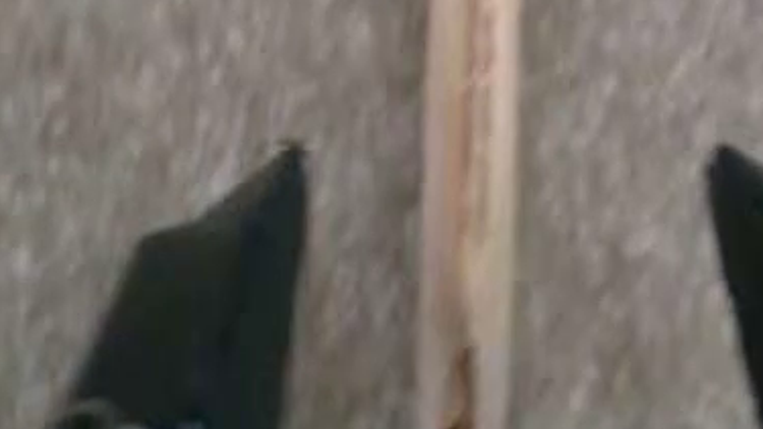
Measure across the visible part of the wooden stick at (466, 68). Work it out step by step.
Actual span ≈ 1.6 cm
Opposite edges: (425, 68), (519, 69)
Apparent span = √((519 - 425)² + (69 - 68)²) = 94 px
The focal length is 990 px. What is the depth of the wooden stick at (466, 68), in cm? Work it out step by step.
Distance = focal length · actual span / apparent span = 990 · 1.6 / 94 = 16.9 cm
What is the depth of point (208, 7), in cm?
17.2
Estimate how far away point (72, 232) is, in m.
0.15
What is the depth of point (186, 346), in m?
0.09
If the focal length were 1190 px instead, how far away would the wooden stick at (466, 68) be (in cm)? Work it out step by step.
Distance = focal length · actual span / apparent span = 1190 · 1.6 / 94 = 20.3 cm
